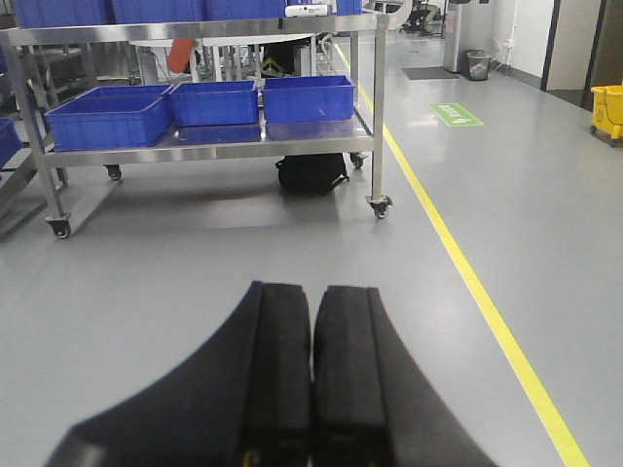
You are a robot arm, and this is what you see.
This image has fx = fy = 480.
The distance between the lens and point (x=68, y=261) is 1.93 m.
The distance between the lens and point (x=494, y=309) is 1.68 m.
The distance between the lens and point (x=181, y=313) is 1.71 m.
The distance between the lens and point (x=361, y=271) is 1.85 m.
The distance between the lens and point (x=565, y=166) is 2.92 m.
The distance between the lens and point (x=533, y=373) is 1.41 m.
